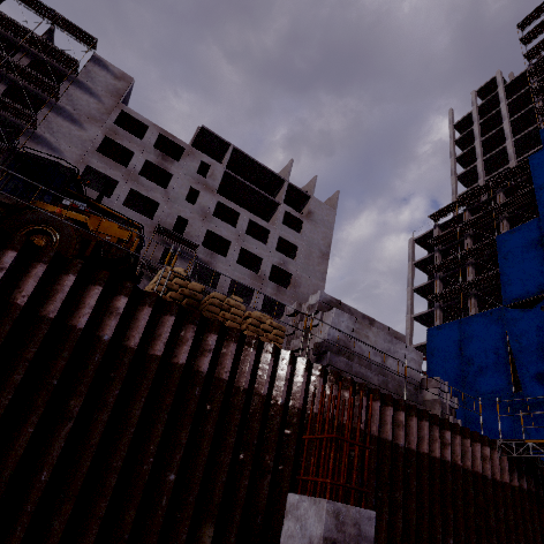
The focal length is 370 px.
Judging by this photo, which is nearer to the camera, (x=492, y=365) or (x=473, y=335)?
(x=492, y=365)

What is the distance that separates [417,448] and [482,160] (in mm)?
53346

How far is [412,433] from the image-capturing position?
395 inches

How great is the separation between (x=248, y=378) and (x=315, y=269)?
37.0m

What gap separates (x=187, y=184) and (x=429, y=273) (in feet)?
109

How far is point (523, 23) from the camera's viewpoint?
187 feet

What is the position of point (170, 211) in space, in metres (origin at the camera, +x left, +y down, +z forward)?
(10.00, -5.71, 36.84)

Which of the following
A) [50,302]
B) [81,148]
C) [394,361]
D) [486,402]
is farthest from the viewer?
[81,148]

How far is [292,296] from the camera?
40895 mm

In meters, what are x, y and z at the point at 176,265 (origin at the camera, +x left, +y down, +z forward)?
(8.95, -0.41, 34.90)

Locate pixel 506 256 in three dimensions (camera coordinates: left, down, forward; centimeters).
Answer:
(-2213, -128, 3502)

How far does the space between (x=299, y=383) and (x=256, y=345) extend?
1447 mm

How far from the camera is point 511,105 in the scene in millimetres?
54145

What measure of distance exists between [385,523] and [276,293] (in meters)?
31.8

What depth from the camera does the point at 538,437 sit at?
2551 centimetres

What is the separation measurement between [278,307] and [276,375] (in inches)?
1316

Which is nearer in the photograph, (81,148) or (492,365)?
(492,365)

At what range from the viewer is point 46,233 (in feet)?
30.5

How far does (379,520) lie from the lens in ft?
27.7

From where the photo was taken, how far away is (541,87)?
4799cm

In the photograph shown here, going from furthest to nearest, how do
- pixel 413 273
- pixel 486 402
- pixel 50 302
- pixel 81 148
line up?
pixel 413 273 → pixel 81 148 → pixel 486 402 → pixel 50 302

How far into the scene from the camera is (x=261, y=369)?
27.5ft
